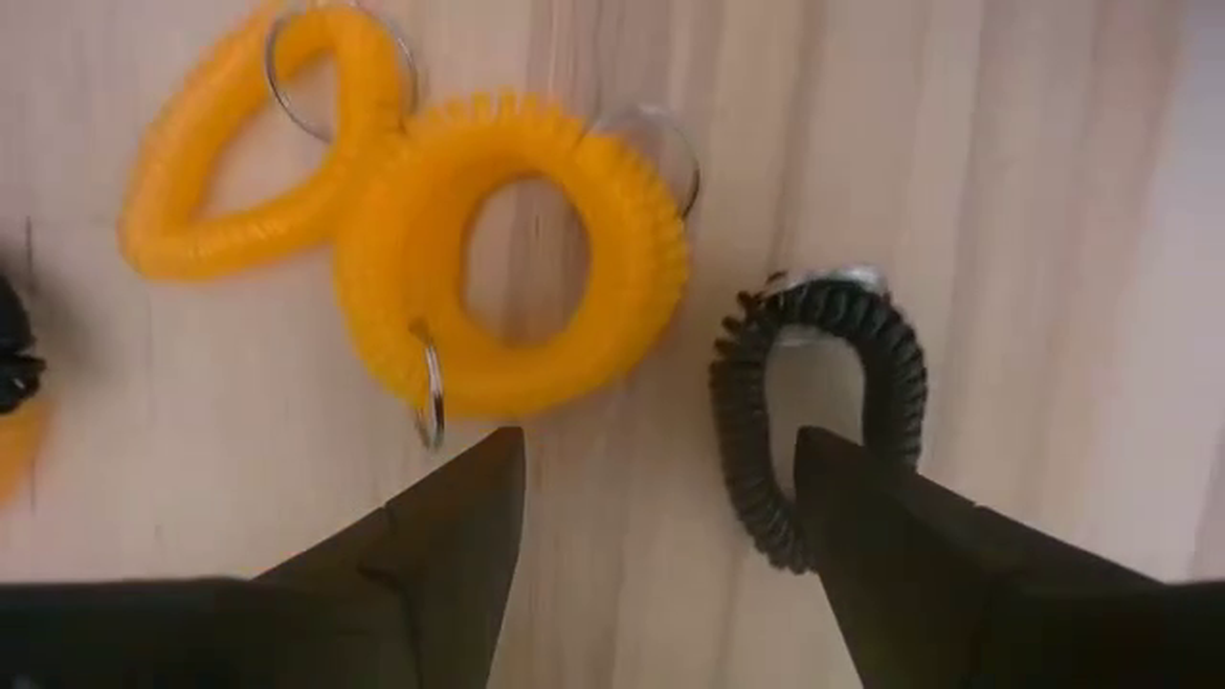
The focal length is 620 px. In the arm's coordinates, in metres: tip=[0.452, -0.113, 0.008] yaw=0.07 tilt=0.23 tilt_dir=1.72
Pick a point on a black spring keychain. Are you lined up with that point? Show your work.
Black spring keychain: at (831, 303)
Spot straight below the gripper: (659, 433)
Offset right in the image ≈ 0.027 m
Offset up in the image ≈ 0.026 m
Image right, in the arm's axes = (cos(yaw), sin(yaw)) = (cos(0.07), sin(0.07)) = (0.998, 0.070)
Image up, in the arm's axes = (-sin(yaw), cos(yaw)) = (-0.070, 0.998)
Move = offset right · image right + offset up · image up = 0.027 · (0.998, 0.070) + 0.026 · (-0.070, 0.998) = (0.025, 0.028) m
New position = tip + move = (0.452, -0.113) + (0.025, 0.028) = (0.477, -0.085) m
Distance to move = √(0.025² + 0.028²) = 0.038 m
Lined up (within 0.02 m)? 0.038 ≥ 0.02, so no
